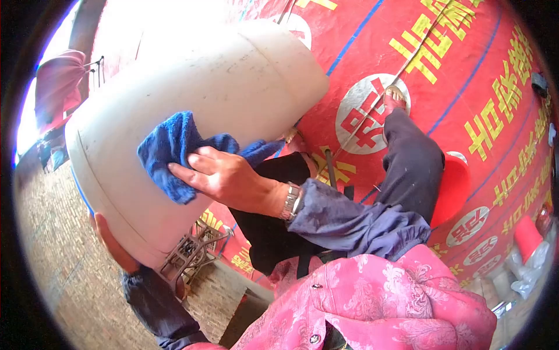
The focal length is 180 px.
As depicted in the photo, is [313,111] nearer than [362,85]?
No

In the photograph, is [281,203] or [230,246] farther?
[230,246]

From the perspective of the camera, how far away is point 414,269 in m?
0.15

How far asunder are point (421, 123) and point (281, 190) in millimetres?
730

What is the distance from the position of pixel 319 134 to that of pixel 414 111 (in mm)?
446

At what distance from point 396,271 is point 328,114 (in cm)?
69.1

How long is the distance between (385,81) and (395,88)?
0.05 meters

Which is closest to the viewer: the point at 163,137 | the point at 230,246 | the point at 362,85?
the point at 163,137

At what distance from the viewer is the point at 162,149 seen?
20.1 centimetres

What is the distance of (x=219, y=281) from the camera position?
6.499 feet

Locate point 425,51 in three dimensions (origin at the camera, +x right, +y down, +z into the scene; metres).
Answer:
(0.547, -0.512, 0.438)

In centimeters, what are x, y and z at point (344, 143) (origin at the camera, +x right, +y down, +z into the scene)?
(23.9, -14.7, 76.6)

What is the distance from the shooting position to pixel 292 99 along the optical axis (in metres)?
0.40

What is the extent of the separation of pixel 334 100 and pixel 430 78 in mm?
456

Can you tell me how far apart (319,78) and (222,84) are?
11.98 inches

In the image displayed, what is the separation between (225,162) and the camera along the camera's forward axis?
0.730 feet

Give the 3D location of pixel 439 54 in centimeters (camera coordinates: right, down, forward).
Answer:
(61.8, -50.8, 40.8)

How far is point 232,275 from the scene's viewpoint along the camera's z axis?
2.00 meters

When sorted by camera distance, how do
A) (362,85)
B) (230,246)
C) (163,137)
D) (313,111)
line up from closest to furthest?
(163,137) → (362,85) → (313,111) → (230,246)

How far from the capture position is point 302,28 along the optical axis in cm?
55.6

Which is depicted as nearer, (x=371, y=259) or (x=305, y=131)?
(x=371, y=259)

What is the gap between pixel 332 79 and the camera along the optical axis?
637 mm

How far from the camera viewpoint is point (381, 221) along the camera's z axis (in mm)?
228
